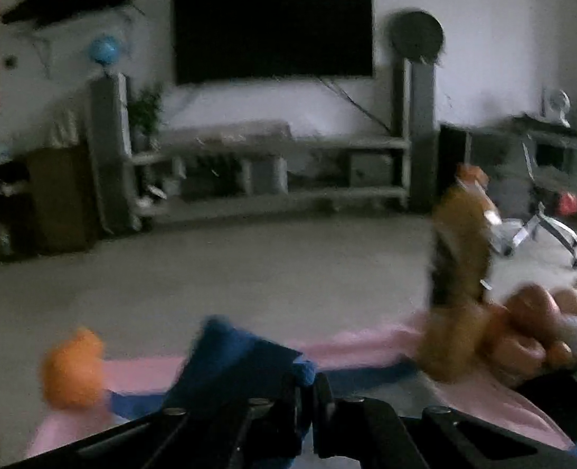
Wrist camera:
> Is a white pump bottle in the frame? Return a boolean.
false
> Could you tell me how far apart the pink-covered table at (358, 345) and the spot at pixel (499, 343) really are? Report lengths in m. Just the number.
0.21
> What is the distance between the camera and the spot at pixel (368, 27)? Report lengths in m. Just the number.
2.14
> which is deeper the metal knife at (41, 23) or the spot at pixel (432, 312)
can't see any metal knife
> What depth would a depth sensor at the camera report for the spot at pixel (471, 100)? Report lengths in m. Just the number.
2.34
